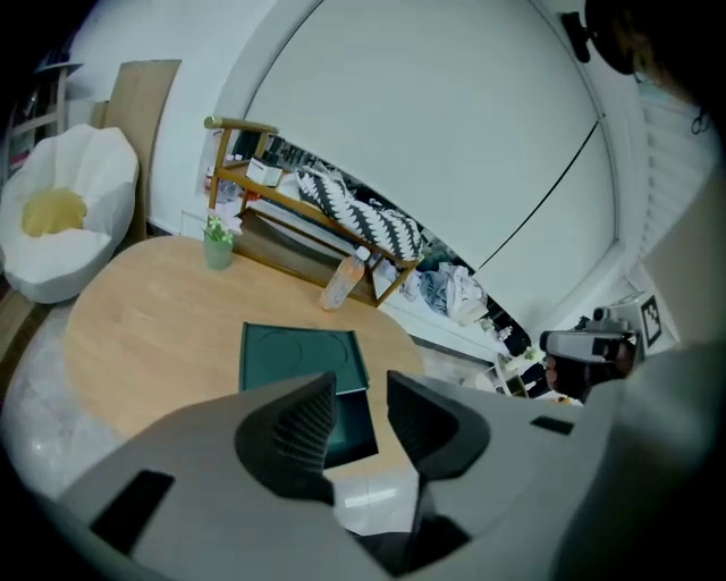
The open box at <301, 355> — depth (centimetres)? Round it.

31cm

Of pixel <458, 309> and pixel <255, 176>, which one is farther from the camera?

pixel <458, 309>

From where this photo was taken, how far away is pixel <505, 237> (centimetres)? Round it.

100cm

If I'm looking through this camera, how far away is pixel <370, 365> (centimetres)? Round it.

47cm

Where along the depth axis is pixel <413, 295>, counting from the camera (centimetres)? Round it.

104cm

